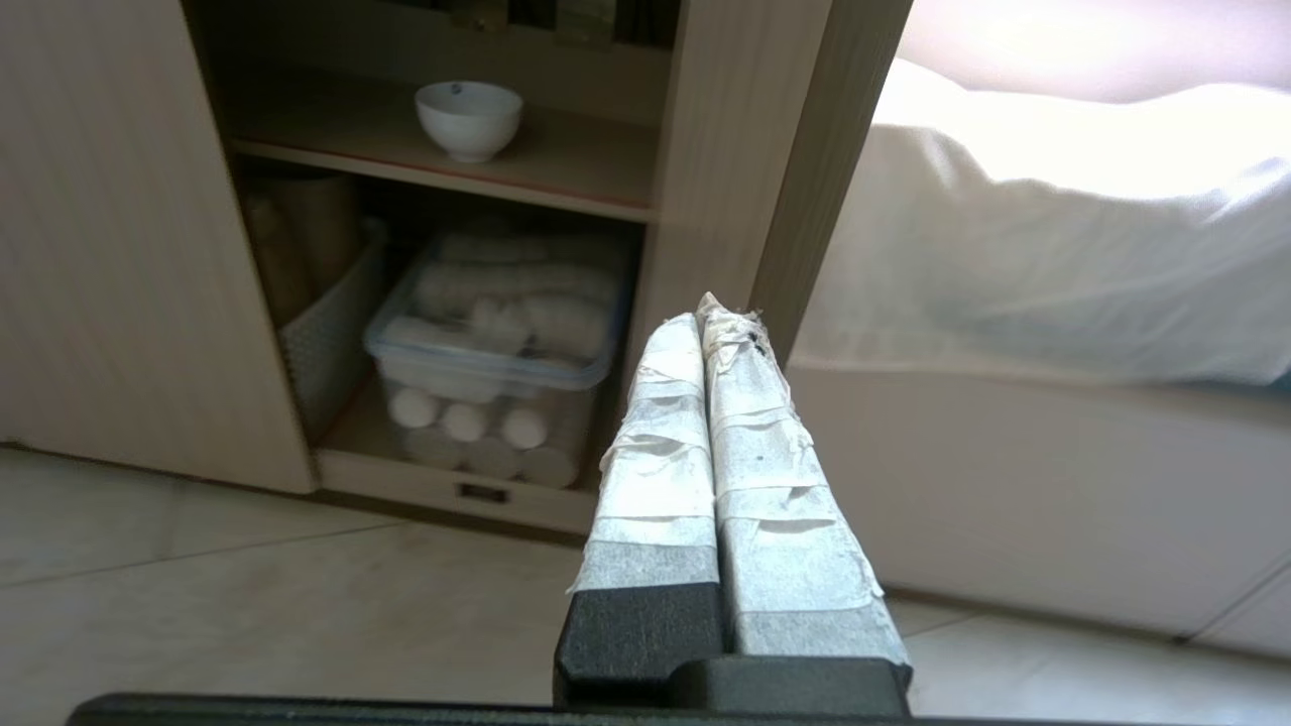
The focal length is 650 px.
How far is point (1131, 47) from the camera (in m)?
0.74
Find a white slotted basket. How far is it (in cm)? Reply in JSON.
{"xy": [320, 339], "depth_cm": 88.3}
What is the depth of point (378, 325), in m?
0.81
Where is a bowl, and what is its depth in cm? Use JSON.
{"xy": [468, 134], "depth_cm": 70.3}
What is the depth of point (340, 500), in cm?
96.4
